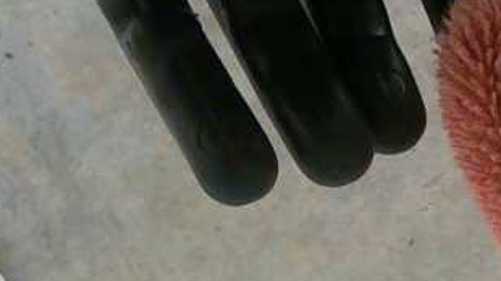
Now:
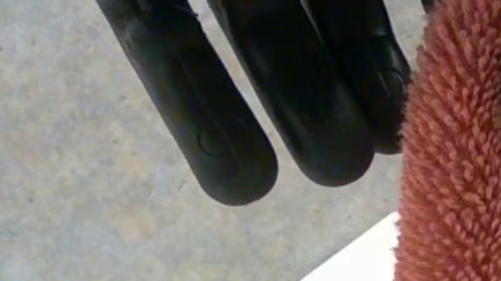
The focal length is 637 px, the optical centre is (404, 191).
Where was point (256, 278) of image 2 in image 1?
out of view
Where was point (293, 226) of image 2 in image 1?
[454, 268]
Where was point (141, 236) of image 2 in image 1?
[312, 269]
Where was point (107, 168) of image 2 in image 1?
[286, 203]
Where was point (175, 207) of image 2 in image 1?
[345, 243]
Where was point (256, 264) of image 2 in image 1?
out of view
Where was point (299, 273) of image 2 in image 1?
out of view
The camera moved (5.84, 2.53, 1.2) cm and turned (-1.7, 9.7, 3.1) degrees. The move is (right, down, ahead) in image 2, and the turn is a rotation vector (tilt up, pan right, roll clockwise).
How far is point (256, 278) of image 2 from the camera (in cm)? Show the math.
Match in image 1: out of view, so can't triangulate
Depth by eye ~ 66.2 cm
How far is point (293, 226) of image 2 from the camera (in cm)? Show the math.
Match in image 1: (454, 268)
Lens distortion: small
Without the rotation = (454, 268) rotated by (1.7, -9.7, -3.1) degrees = (350, 249)
Parallax in x = 350 - 293 = 57 px
Pixels from centre = 350 - 404 = -54 px
Depth = (focal length * move right - pixels from centre * move ahead) / parallax = (637 * 5.84 - (-54) * 1.2) / 57 = (3720.08 - (-64.8)) / 57 = 3784.88 / 57 = 66.4 cm
